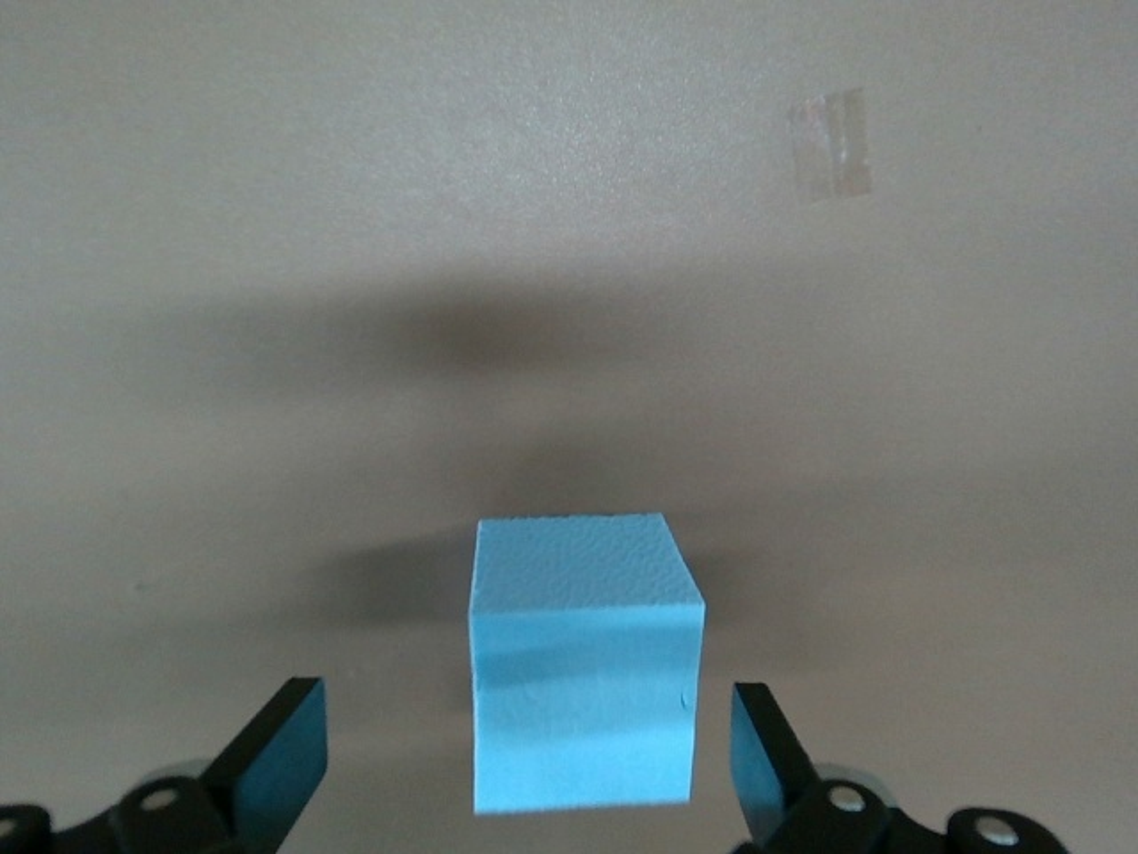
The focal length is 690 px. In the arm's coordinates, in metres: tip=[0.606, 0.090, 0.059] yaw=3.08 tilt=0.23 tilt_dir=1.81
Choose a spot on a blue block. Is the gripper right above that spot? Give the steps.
Blue block: pixel (587, 604)
Going straight down, the gripper lands at: (530, 658)
Offset right in the image ≈ 0.015 m
Offset up in the image ≈ 0.013 m
Image right, in the arm's axes = (cos(yaw), sin(yaw)) = (cos(3.08), sin(3.08)) = (-0.998, 0.062)
Image up, in the arm's axes = (-sin(yaw), cos(yaw)) = (-0.062, -0.998)
Move = offset right * image right + offset up * image up = 0.015 * (-0.998, 0.062) + 0.013 * (-0.062, -0.998) = (-0.016, -0.012) m
Goal = tip + move = (0.606, 0.090) + (-0.016, -0.012) = (0.590, 0.078) m
Length of the move = sqrt((-0.016)^2 + (-0.012)^2) = 0.02000 m
Lined up (within 0.02 m)? 0.02000 >= 0.02, so no
